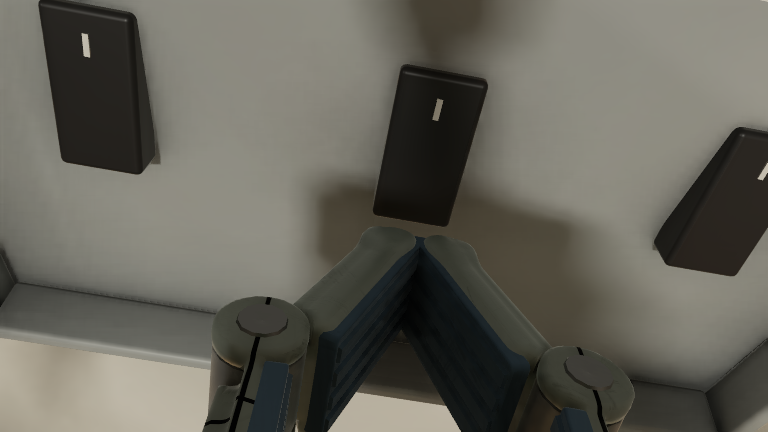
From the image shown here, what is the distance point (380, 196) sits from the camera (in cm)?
14.6

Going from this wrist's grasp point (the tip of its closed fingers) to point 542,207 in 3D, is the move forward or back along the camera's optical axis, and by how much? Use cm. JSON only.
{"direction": "forward", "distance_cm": 3.2}

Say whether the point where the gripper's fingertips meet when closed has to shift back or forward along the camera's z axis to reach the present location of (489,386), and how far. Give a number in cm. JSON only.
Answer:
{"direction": "back", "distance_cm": 2.7}

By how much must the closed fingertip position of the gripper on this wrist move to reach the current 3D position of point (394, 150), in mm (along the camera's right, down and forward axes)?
(-3, -33, 13)

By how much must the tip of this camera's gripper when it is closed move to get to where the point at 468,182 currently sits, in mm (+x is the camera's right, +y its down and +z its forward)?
(16, -26, 28)

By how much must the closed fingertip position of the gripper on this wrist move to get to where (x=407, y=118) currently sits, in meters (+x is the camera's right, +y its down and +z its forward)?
(0.000, -0.039, 0.009)

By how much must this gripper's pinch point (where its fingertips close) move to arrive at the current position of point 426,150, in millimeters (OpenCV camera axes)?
(4, -33, 13)

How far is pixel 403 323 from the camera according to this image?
0.130 metres

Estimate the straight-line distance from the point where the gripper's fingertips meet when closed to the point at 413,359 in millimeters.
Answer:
86

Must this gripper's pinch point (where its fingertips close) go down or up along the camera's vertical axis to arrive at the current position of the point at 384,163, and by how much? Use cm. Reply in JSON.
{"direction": "up", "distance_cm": 3.0}

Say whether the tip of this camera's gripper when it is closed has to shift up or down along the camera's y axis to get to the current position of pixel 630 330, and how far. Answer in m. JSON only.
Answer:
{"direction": "down", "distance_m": 0.020}

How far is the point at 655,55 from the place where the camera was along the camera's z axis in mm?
124

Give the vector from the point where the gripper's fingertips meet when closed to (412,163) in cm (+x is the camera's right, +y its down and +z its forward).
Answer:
(0.1, -3.0, 1.5)

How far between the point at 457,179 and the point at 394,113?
0.90 inches

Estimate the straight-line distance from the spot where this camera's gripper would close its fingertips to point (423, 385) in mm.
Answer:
83

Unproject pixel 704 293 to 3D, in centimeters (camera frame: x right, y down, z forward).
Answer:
(9.7, 2.3, 17.8)

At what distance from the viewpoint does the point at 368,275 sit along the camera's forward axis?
0.108m

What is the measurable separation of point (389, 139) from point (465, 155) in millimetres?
18

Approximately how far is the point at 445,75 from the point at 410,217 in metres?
0.038

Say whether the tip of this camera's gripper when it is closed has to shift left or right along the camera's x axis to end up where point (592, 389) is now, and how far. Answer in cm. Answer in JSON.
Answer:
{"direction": "right", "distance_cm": 2.6}
